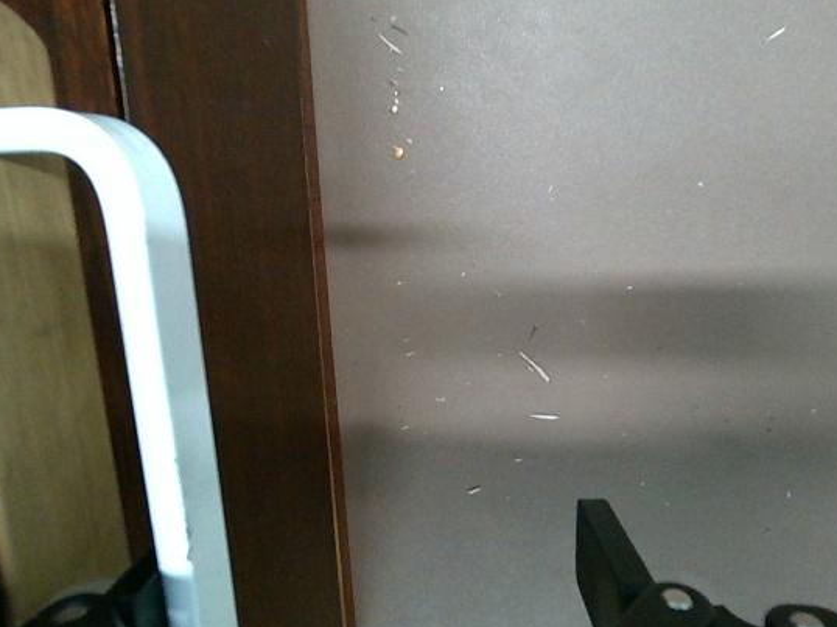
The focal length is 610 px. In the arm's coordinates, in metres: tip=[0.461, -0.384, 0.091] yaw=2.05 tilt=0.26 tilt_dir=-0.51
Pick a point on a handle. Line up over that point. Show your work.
Handle: at (126, 167)
Spot straight below the gripper: (463, 389)
Offset right in the picture ≈ -0.033 m
Offset up in the picture ≈ 0.096 m
Picture right, in the arm's axes = (cos(yaw), sin(yaw)) = (cos(2.05), sin(2.05)) = (-0.461, 0.887)
Picture up, in the arm's axes = (-sin(yaw), cos(yaw)) = (-0.887, -0.461)
Move = offset right · picture right + offset up · picture up = -0.033 · (-0.461, 0.887) + 0.096 · (-0.887, -0.461) = (-0.070, -0.074) m
Target = tip + move = (0.461, -0.384) + (-0.070, -0.074) = (0.391, -0.458) m
Length of the move = √((-0.070)² + (-0.074)²) = 0.102 m
Lined up already (within 0.02 m)? 0.102 ≥ 0.02, so no
